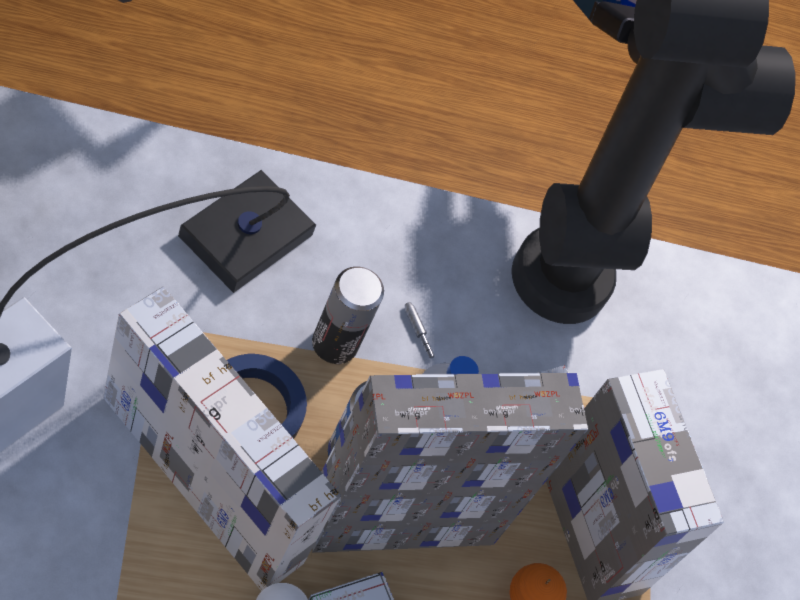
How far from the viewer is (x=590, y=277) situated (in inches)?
72.33

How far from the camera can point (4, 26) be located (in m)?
2.841

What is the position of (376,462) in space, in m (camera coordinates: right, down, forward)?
(-0.021, 0.149, 1.470)

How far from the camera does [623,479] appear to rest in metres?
1.596

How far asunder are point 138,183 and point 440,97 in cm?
124.7

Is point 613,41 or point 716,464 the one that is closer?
point 716,464

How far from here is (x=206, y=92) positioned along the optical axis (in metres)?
2.877

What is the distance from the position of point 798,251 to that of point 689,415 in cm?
125.7

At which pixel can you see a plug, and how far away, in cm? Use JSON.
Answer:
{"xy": [418, 327], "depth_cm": 181.7}

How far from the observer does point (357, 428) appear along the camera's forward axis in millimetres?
1482

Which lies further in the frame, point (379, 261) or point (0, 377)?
point (379, 261)

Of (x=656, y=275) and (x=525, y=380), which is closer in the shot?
(x=525, y=380)

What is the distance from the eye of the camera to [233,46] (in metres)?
2.940

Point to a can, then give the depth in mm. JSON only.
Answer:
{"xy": [347, 315], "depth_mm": 1683}

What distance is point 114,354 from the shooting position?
1.601 meters

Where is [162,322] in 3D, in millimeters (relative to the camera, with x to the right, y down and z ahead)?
(-228, 22, 1541)

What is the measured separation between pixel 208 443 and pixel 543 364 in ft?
1.548

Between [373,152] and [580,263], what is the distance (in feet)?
3.828

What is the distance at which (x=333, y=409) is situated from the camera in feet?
5.755
